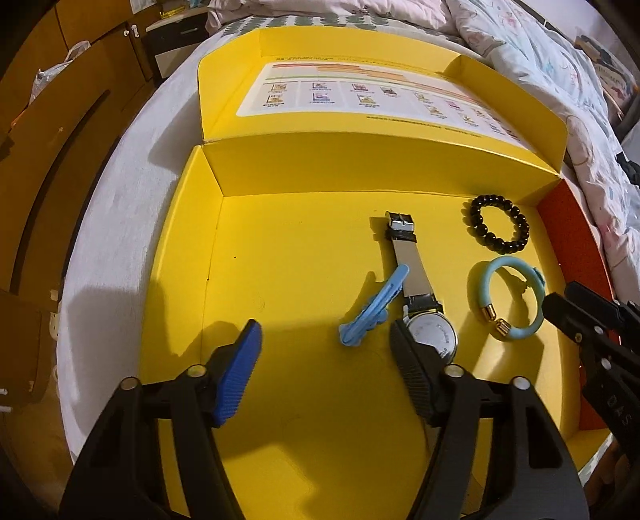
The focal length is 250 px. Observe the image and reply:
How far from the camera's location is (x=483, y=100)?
0.742ft

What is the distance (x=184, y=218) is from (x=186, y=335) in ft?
0.213

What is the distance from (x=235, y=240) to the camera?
16.4cm

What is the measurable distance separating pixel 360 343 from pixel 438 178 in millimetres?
137

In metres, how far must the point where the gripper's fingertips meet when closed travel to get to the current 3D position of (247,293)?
0.051

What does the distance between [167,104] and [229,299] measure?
281 millimetres

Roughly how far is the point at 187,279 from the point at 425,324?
13.7 centimetres

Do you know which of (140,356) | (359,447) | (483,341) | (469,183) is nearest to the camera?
(140,356)

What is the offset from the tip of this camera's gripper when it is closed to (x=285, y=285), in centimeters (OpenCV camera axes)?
(-2.2, -2.0, 2.0)

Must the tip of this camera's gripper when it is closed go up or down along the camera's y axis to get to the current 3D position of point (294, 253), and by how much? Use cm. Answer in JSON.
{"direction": "up", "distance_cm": 4.0}

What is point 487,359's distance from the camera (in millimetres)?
128

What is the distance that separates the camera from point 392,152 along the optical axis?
0.498 feet

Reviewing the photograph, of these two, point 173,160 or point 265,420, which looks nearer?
point 265,420

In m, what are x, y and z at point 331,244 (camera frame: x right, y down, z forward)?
(0.006, -0.011, 0.163)

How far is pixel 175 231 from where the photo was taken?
11.2 centimetres

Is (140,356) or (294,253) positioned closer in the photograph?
(140,356)

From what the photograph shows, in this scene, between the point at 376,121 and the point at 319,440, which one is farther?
the point at 376,121

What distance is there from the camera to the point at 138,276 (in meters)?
0.139

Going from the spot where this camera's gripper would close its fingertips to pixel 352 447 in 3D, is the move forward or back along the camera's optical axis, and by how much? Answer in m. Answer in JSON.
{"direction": "back", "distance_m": 0.022}

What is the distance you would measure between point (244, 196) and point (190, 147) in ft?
0.253

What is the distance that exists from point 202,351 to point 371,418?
10.7 cm

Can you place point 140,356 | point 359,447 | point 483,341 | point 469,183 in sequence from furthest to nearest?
point 469,183 > point 483,341 > point 359,447 > point 140,356

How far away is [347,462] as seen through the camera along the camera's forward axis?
105 mm

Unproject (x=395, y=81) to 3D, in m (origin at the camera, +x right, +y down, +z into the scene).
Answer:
(0.080, -0.192, 0.206)

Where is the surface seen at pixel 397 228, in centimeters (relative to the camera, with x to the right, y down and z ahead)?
(5.1, -2.2, 16.0)

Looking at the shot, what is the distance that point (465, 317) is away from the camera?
14.1cm

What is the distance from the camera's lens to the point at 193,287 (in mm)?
130
